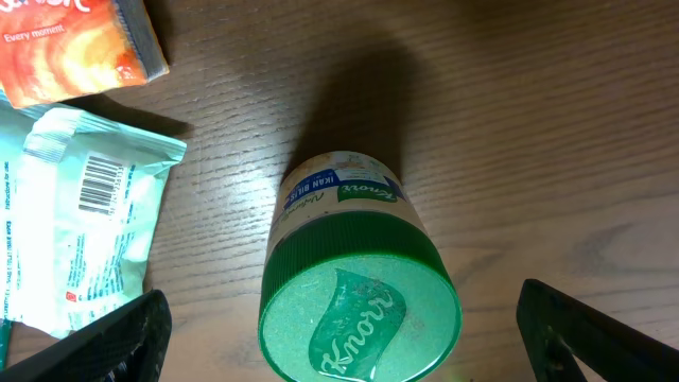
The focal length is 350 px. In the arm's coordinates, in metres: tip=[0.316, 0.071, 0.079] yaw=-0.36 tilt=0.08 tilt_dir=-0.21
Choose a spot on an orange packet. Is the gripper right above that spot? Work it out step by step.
Orange packet: at (73, 42)
Going straight down, the gripper lands at: (334, 299)
Offset right in the picture ≈ -0.085 m
Offset up in the picture ≈ 0.069 m
Picture right, in the arm's axes = (cos(yaw), sin(yaw)) = (cos(-0.36), sin(-0.36)) = (0.936, -0.352)
Picture up, in the arm's axes = (-sin(yaw), cos(yaw)) = (0.352, 0.936)
Move = offset right * picture right + offset up * picture up = -0.085 * (0.936, -0.352) + 0.069 * (0.352, 0.936) = (-0.055, 0.095) m
Goal = tip + move = (0.316, 0.071) + (-0.055, 0.095) = (0.261, 0.166) m
Length of the move = sqrt((-0.055)^2 + 0.095^2) = 0.110 m
Lined up (within 0.02 m)? 0.110 >= 0.02, so no
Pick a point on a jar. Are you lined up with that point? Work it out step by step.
Jar: at (359, 264)
Going straight down, the gripper lands at: (334, 299)
Offset right in the picture ≈ 0.007 m
Offset up in the picture ≈ 0.012 m
Picture right, in the arm's axes = (cos(yaw), sin(yaw)) = (cos(-0.36), sin(-0.36)) = (0.936, -0.352)
Picture up, in the arm's axes = (-sin(yaw), cos(yaw)) = (0.352, 0.936)
Move = offset right * picture right + offset up * picture up = 0.007 * (0.936, -0.352) + 0.012 * (0.352, 0.936) = (0.011, 0.009) m
Goal = tip + move = (0.316, 0.071) + (0.011, 0.009) = (0.327, 0.080) m
Length of the move = sqrt(0.011^2 + 0.009^2) = 0.014 m
Lined up (within 0.02 m)? 0.014 < 0.02, so yes
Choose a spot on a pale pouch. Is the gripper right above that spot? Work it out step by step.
Pale pouch: at (73, 249)
Going straight down, the gripper lands at: (334, 299)
Offset right in the picture ≈ -0.111 m
Offset up in the picture ≈ -0.015 m, after correcting for the viewing angle (in raw pixels, the point is above the landing spot)
Picture right, in the arm's axes = (cos(yaw), sin(yaw)) = (cos(-0.36), sin(-0.36)) = (0.936, -0.352)
Picture up, in the arm's axes = (-sin(yaw), cos(yaw)) = (0.352, 0.936)
Move = offset right * picture right + offset up * picture up = -0.111 * (0.936, -0.352) + (-0.015) * (0.352, 0.936) = (-0.109, 0.025) m
Goal = tip + move = (0.316, 0.071) + (-0.109, 0.025) = (0.207, 0.096) m
Length of the move = sqrt((-0.109)^2 + 0.025^2) = 0.112 m
Lined up (within 0.02 m)? 0.112 >= 0.02, so no
